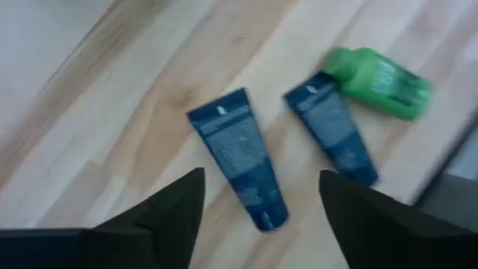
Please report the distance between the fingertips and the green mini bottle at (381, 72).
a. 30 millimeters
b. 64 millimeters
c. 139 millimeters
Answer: c.
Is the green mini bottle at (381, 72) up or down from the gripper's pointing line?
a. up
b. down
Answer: a.
